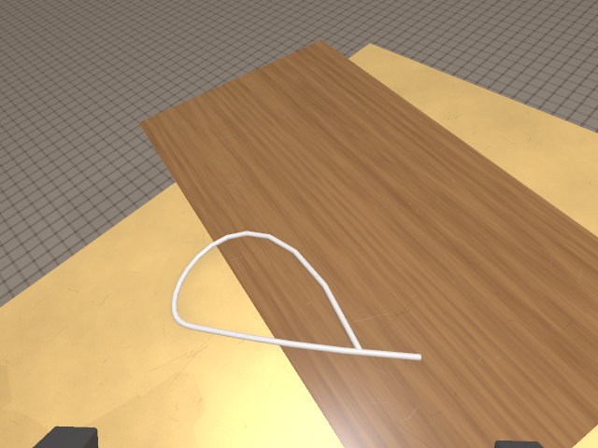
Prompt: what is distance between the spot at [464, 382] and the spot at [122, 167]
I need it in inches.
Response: Approximately 55.4 inches.

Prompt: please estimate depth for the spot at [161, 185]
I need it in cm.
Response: Approximately 137.1 centimeters.

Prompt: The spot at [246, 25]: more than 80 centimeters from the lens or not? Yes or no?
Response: Yes.

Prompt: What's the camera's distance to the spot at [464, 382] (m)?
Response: Approximately 0.255 meters.

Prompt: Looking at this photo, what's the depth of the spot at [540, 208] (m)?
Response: Approximately 0.324 meters.

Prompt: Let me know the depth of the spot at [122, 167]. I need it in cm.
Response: Approximately 144.2 centimeters.

